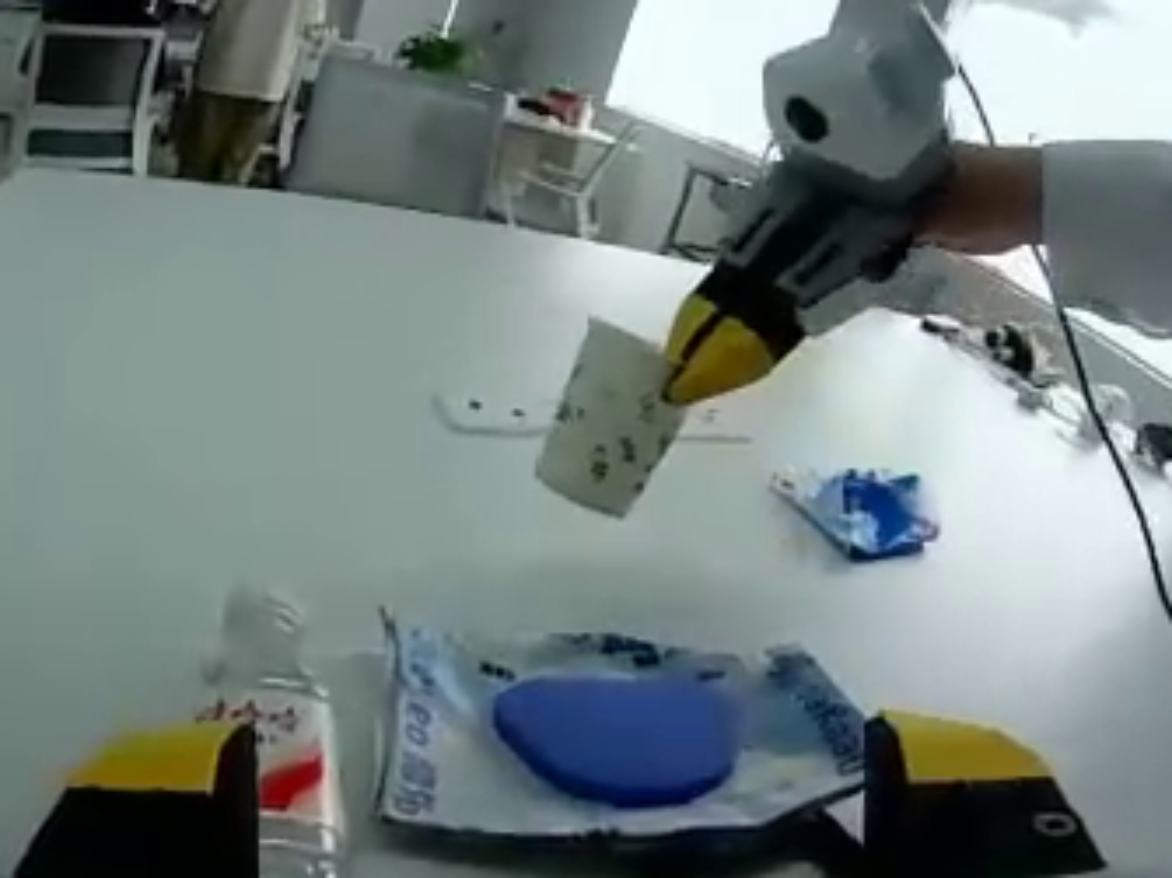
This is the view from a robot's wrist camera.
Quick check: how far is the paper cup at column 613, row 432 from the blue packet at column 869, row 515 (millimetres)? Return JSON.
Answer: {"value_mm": 330}
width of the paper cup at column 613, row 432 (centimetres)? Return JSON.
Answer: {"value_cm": 5.3}
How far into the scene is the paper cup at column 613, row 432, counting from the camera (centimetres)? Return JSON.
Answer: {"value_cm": 33.4}
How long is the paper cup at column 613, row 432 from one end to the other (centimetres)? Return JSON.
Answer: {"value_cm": 8.1}
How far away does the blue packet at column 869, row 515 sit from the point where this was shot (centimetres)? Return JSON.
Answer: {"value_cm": 55.9}
